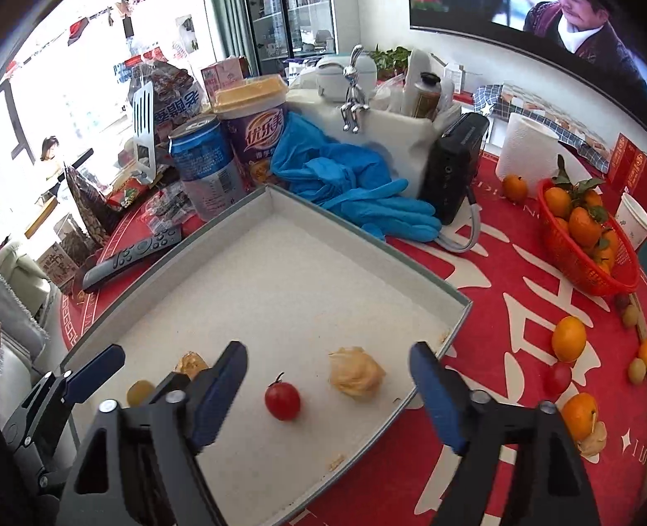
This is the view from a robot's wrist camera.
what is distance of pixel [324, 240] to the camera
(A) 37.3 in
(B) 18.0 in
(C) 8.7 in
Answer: C
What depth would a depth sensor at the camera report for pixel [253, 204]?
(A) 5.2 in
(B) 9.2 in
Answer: B
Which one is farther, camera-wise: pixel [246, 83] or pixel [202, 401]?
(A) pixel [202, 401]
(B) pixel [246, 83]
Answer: B
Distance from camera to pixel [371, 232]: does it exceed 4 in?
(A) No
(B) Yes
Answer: B
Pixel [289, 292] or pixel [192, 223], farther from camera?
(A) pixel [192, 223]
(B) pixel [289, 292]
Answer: A
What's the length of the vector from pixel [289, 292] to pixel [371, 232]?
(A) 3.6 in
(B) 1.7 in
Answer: A
